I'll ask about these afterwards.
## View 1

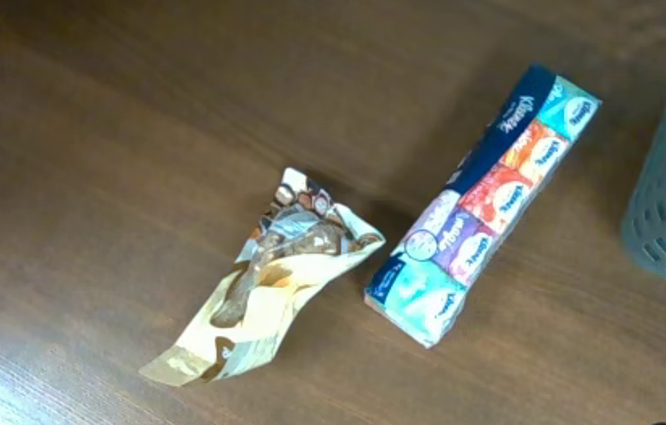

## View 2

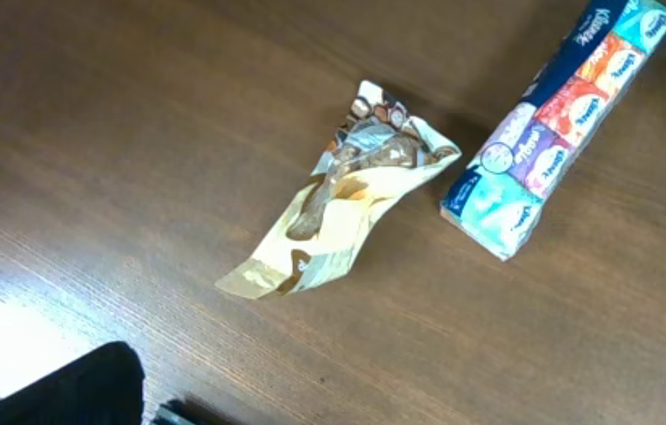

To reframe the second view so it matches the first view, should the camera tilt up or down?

up

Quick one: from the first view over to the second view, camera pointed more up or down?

down

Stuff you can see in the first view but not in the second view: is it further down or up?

up

